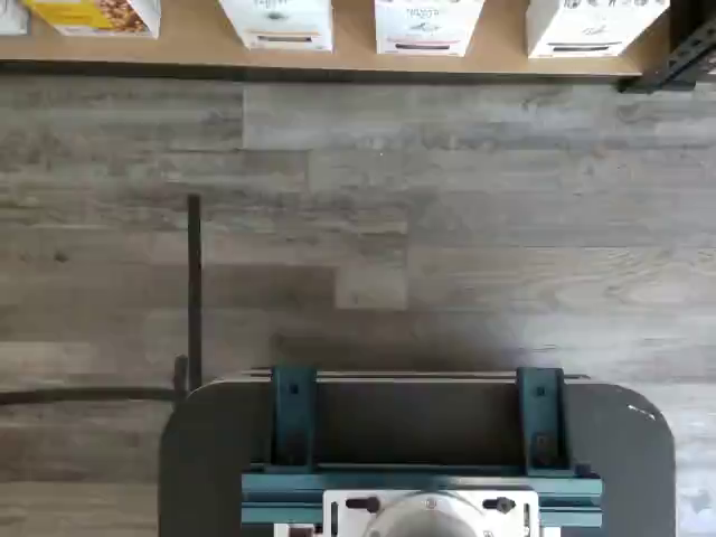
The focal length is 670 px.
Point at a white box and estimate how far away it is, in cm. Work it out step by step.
Pixel: (565, 28)
Opposite edges: (527, 29), (644, 29)
Apparent size = 644 - 527 = 117 px
Real size ≈ 14.4 cm
Distance = focal length · real size / apparent size = 670 · 14.4 / 117 = 82.5 cm
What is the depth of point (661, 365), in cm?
97.4
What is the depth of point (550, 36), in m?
0.828
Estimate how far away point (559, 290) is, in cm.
98.1
